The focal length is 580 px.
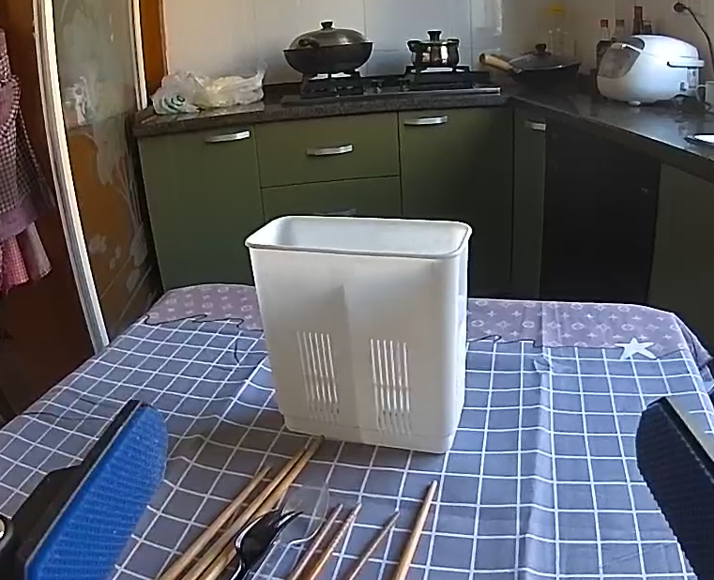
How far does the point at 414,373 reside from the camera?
378 mm

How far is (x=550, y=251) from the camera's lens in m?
1.711

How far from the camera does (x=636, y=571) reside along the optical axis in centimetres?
28.2

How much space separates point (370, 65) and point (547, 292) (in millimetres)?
1173

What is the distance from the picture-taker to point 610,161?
1.249m

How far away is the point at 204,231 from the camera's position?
1.938 metres

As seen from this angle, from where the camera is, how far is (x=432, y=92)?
6.095ft

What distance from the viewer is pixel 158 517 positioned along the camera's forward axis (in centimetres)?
36.1

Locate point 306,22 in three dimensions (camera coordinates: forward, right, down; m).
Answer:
(2.153, -0.216, -1.074)

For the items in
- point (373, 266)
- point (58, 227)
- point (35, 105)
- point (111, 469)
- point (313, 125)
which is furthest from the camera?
point (313, 125)

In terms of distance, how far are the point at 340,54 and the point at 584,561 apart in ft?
6.158

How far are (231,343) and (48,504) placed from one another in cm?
51.1

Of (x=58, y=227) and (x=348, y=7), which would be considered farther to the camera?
(x=348, y=7)

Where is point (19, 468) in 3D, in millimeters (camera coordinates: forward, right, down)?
(403, -279, 151)

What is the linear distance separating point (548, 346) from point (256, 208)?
152.4 cm

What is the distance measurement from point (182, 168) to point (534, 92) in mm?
1203

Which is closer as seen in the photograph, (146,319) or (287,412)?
(287,412)

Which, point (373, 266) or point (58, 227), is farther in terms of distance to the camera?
point (58, 227)

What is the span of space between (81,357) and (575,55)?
199.6 centimetres

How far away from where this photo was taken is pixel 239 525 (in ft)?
1.147

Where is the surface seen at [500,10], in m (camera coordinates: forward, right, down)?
(2.195, 0.600, -1.179)

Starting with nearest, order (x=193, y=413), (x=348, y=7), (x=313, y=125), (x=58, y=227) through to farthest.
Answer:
(x=193, y=413)
(x=58, y=227)
(x=313, y=125)
(x=348, y=7)

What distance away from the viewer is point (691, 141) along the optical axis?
3.293ft
